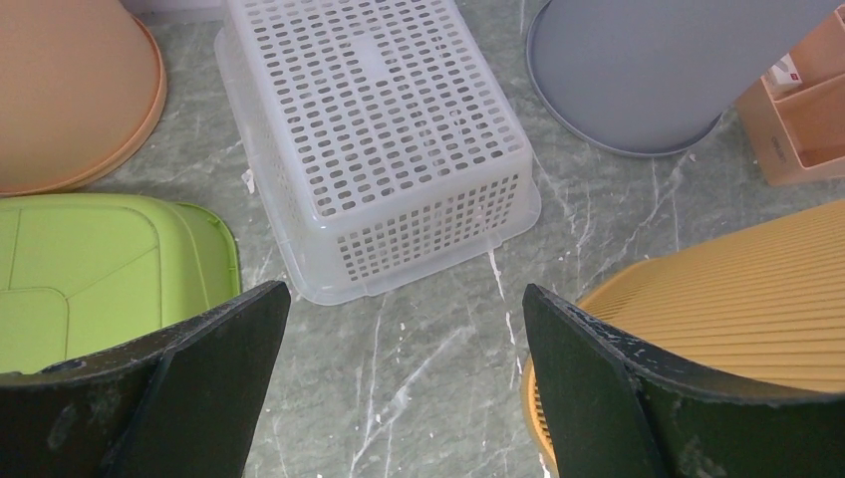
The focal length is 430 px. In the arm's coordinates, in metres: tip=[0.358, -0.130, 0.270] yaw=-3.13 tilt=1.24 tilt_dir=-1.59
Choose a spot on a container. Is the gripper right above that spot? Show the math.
Container: at (119, 263)
Where the gripper would land: (390, 358)
Error right in the image: about -0.208 m
Error up in the image: about 0.057 m
Image right, in the arm's axes = (cos(yaw), sin(yaw)) = (cos(-3.13), sin(-3.13)) = (-1.000, -0.012)
Image up, in the arm's axes = (-sin(yaw), cos(yaw)) = (0.012, -1.000)
Move = error right * image right + error up * image up = -0.208 * (-1.000, -0.012) + 0.057 * (0.012, -1.000) = (0.209, -0.055) m
Goal = tip + move = (0.358, -0.130) + (0.209, -0.055) = (0.567, -0.185) m
Distance to move = sqrt(0.209^2 + (-0.055)^2) = 0.216 m
Lined up (within 0.02 m)? 0.216 >= 0.02, so no
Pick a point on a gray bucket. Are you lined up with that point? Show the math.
Gray bucket: at (644, 65)
Where the gripper would land: (390, 358)
Error right in the image: about 0.217 m
Error up in the image: about 0.249 m
Image right, in the arm's axes = (cos(yaw), sin(yaw)) = (cos(-3.13), sin(-3.13)) = (-1.000, -0.012)
Image up, in the arm's axes = (-sin(yaw), cos(yaw)) = (0.012, -1.000)
Move = error right * image right + error up * image up = 0.217 * (-1.000, -0.012) + 0.249 * (0.012, -1.000) = (-0.214, -0.252) m
Goal = tip + move = (0.358, -0.130) + (-0.214, -0.252) = (0.144, -0.382) m
Distance to move = sqrt((-0.214)^2 + (-0.252)^2) = 0.331 m
Lined up (within 0.02 m)? 0.331 >= 0.02, so no
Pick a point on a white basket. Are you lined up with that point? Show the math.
White basket: at (386, 141)
Where the gripper would land: (390, 358)
Error right in the image: about -0.011 m
Error up in the image: about 0.159 m
Image right, in the arm's axes = (cos(yaw), sin(yaw)) = (cos(-3.13), sin(-3.13)) = (-1.000, -0.012)
Image up, in the arm's axes = (-sin(yaw), cos(yaw)) = (0.012, -1.000)
Move = error right * image right + error up * image up = -0.011 * (-1.000, -0.012) + 0.159 * (0.012, -1.000) = (0.013, -0.159) m
Goal = tip + move = (0.358, -0.130) + (0.013, -0.159) = (0.371, -0.289) m
Distance to move = sqrt(0.013^2 + (-0.159)^2) = 0.160 m
Lined up (within 0.02 m)? 0.160 >= 0.02, so no
